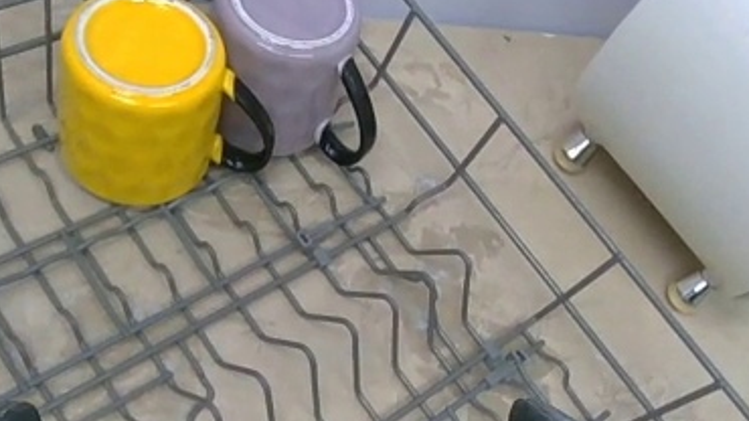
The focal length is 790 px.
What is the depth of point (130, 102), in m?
0.38
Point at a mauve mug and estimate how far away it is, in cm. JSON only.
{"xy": [286, 11], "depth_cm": 42.9}
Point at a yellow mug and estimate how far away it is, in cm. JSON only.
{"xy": [146, 88], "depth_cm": 38.1}
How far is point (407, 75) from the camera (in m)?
0.56
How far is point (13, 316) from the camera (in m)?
0.41
